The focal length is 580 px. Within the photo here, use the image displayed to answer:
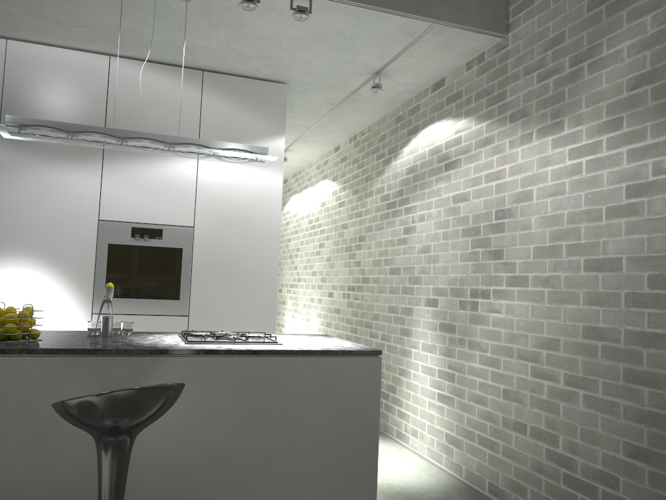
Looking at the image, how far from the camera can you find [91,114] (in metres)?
4.34

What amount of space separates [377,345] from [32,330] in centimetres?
335

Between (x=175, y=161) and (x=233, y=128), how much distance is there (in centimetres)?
54

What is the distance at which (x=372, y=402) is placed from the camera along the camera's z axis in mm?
2943

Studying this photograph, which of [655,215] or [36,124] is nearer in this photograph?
[655,215]

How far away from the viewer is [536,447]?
10.8 feet

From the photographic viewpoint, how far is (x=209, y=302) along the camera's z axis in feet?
15.0

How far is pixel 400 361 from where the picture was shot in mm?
5000

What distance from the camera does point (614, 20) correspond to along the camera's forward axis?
294 cm

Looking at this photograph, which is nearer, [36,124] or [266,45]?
[36,124]

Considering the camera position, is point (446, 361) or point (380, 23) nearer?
point (380, 23)

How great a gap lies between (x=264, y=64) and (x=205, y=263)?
1.63 meters

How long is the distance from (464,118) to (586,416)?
2256 mm

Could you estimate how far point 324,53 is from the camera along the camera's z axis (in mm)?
4225

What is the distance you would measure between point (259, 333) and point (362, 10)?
2.11m

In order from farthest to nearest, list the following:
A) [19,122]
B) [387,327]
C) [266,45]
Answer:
[387,327]
[266,45]
[19,122]

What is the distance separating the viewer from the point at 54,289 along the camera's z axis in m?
4.20

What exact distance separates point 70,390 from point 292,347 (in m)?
1.03

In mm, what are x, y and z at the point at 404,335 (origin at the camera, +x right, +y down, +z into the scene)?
(612, 735, 4960)

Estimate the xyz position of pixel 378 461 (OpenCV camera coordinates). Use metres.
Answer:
(0.35, 1.59, 4.34)

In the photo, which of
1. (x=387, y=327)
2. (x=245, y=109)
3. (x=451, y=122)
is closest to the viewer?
(x=451, y=122)

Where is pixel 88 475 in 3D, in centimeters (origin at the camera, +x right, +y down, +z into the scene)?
(-106, 97, 249)

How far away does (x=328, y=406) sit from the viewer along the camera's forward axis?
2.87 metres
